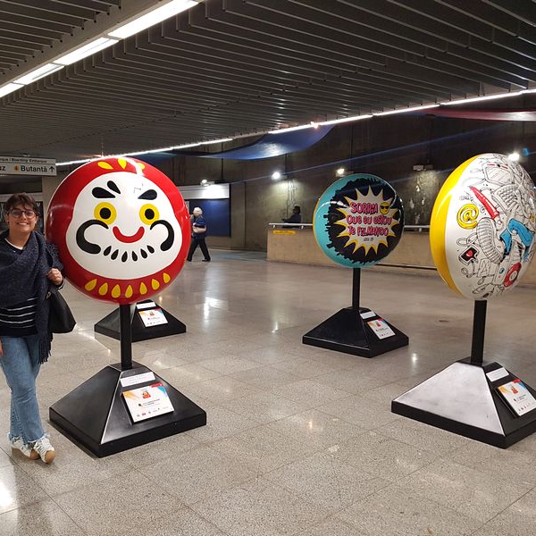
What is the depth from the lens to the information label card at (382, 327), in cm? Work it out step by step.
Edge pixels: (373, 319), (387, 337)
Physical span parallel to the image plane ≈ 23.8 cm
Apparent span = √((387 - 373)² + (337 - 319)²) = 23 px
Focal length ≈ 540 px
Depth = focal length × physical span / apparent span = 540 × 23.8 / 23 = 558.8 cm
